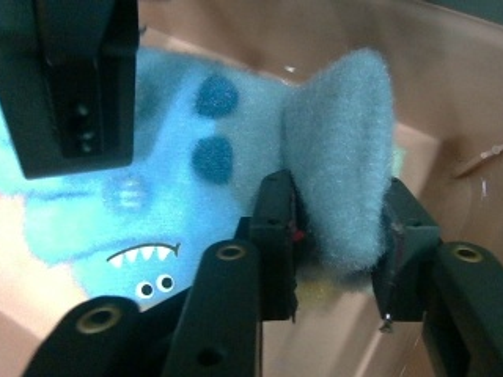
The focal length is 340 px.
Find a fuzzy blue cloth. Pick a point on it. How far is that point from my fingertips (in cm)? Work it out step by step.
Where the fingertips would meet: pixel (326, 211), depth ≈ 11.4 cm
Fuzzy blue cloth: pixel (200, 165), depth ≈ 9.2 cm
Forward = object depth − fingertip depth = 9.2 − 11.4 = -2.2 cm
Right of the fingertips ≈ -3.6 cm
Down from the fingertips ≈ -1.4 cm
Straight-line distance = √(forward² + right² + down²) = √((-2.2)² + (-3.6)² + (-1.4)²) = 4.4 cm
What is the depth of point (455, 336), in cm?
6.3
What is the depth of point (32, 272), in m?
0.18
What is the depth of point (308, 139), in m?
0.09
